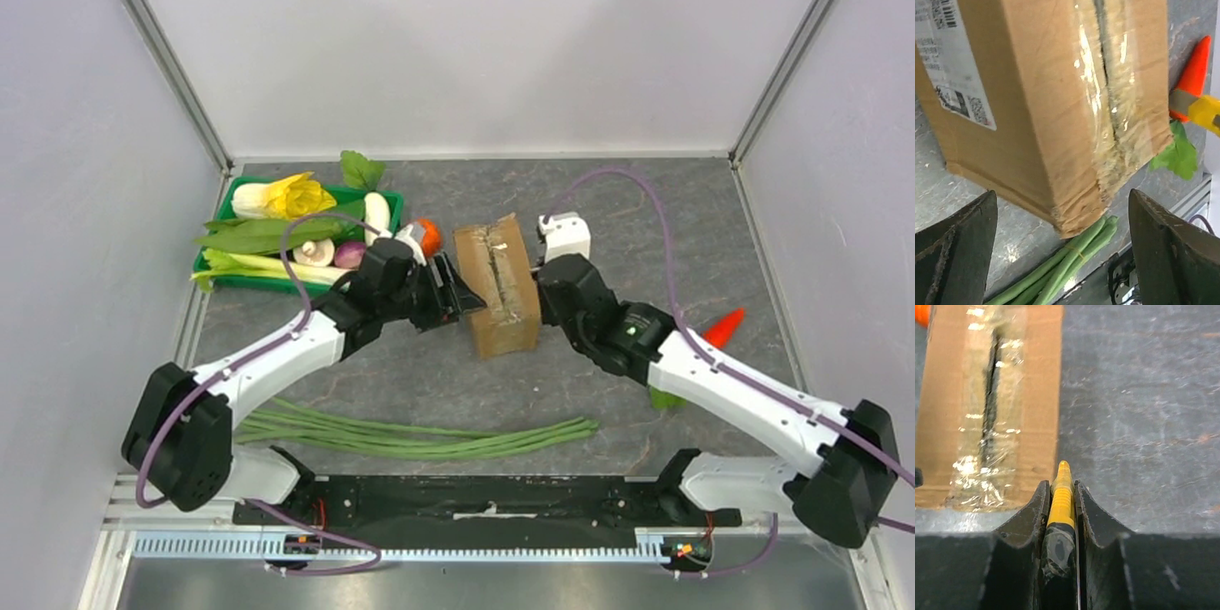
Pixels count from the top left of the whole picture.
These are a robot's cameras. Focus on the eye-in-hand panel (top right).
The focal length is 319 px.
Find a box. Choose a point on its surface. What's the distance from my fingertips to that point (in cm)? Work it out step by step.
Where the fingertips would meet: pixel (1061, 200), depth ≈ 14.9 cm
Box: pixel (1037, 70), depth ≈ 13.1 cm
Ahead = object depth − fingertip depth = 13.1 − 14.9 = -1.8 cm
Right of the fingertips ≈ -1.0 cm
Down from the fingertips ≈ -5.6 cm
Straight-line distance = √(ahead² + right² + down²) = √((-1.8)² + (-1.0)² + (-5.6)²) = 6.0 cm
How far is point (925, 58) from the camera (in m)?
0.19
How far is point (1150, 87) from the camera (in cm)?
19.4
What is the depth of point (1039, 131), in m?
0.14
